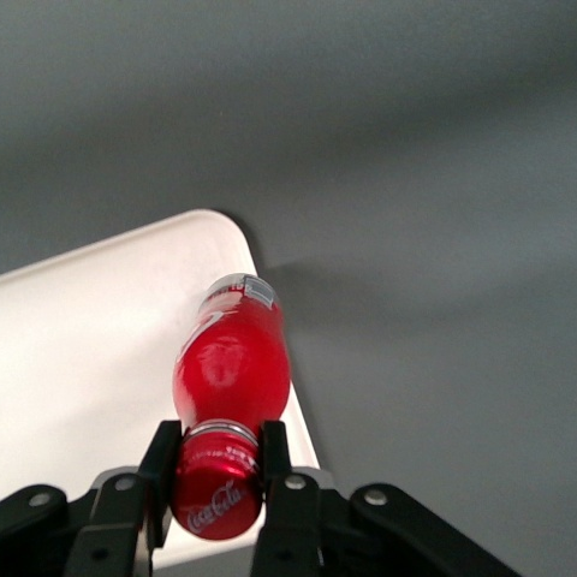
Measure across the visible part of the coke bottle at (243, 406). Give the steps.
Real span ≈ 4.1 cm
Edge pixels: (175, 406), (285, 407)
Span in the image = √((285 - 175)² + (407 - 406)²) = 110 px
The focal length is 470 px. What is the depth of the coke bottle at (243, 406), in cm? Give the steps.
Distance = focal length × real span / span in the image = 470 × 4.1 / 110 = 17.5 cm
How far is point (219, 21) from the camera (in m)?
0.325
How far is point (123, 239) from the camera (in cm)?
34.9
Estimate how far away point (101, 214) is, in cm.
34.8
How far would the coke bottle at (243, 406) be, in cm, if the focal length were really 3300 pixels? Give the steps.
Distance = focal length × real span / span in the image = 3300 × 4.1 / 110 = 123.0 cm
